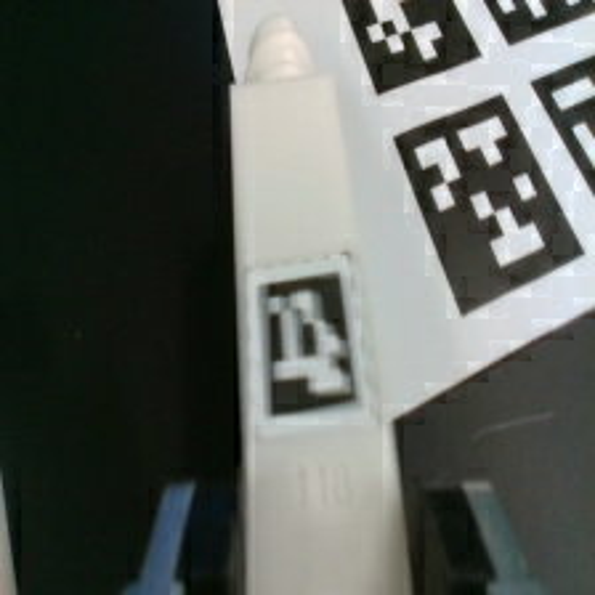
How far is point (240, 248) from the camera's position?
0.103 metres

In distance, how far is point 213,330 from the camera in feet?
0.424

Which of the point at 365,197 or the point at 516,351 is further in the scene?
the point at 365,197

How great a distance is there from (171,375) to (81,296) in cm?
3.6

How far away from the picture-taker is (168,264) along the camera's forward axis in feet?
0.452

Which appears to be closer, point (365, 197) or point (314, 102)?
point (314, 102)

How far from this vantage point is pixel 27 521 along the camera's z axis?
0.109 meters

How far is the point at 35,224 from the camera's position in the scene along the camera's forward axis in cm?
14.4

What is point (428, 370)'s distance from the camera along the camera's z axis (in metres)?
0.124

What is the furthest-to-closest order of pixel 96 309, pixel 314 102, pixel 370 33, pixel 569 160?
1. pixel 370 33
2. pixel 569 160
3. pixel 96 309
4. pixel 314 102

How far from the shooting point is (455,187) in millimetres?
149

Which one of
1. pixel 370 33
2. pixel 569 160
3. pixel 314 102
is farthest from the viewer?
pixel 370 33

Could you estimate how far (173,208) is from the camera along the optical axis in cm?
14.6

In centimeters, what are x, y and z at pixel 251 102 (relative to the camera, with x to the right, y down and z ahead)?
(-1.3, -2.8, 10.9)

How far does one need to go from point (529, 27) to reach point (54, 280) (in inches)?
7.60

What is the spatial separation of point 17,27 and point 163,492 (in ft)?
0.483

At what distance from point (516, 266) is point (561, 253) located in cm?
1.6

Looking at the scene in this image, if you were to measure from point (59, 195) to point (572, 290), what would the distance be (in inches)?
6.81

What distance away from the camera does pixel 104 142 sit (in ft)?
0.516

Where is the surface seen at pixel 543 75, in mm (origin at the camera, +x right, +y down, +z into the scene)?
(97, -49, 170)

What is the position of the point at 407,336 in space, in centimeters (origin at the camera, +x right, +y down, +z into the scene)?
(3.2, 0.7, 12.8)

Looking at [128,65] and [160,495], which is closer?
[160,495]

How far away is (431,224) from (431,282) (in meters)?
0.014
